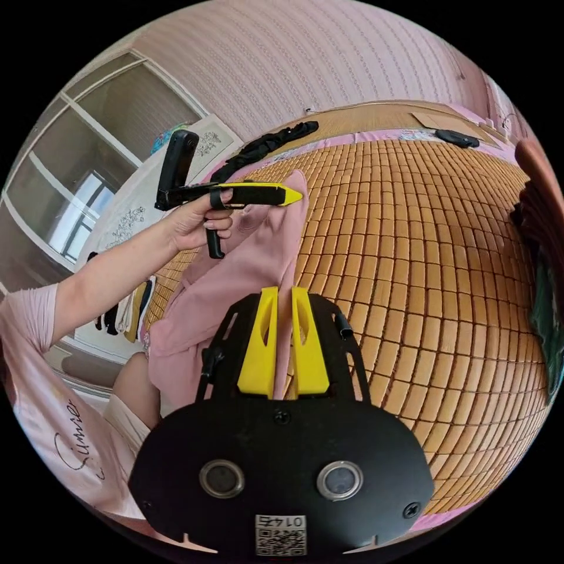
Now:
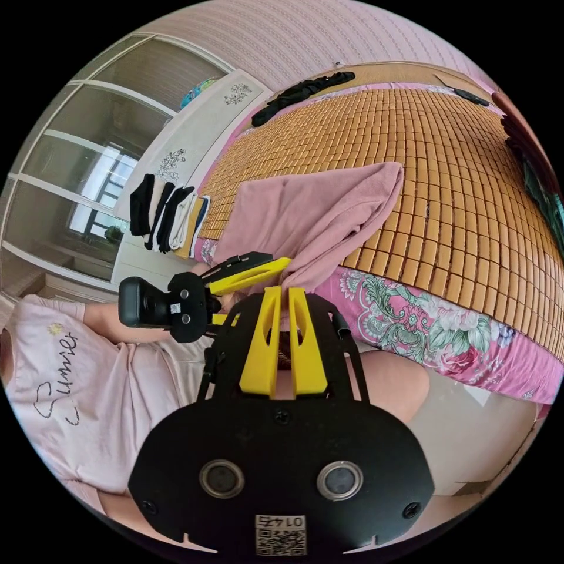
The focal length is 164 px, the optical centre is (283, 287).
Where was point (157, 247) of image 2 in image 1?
[105, 329]
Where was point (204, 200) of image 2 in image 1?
[148, 283]
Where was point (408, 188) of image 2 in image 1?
hidden
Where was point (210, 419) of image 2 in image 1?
on the gripper
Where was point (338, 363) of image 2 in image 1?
on the gripper
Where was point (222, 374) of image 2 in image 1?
on the gripper
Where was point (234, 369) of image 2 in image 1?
on the gripper
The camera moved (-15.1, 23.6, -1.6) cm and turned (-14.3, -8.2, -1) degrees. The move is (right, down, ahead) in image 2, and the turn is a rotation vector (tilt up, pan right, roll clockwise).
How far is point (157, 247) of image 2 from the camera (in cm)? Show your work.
Same point in image 1: (105, 329)
Lens distortion: too large to triangulate
Depth by eye: about 63.6 cm
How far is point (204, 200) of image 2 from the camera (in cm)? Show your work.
Same point in image 1: (148, 283)
Lens distortion: too large to triangulate
Depth by eye: about 69.9 cm
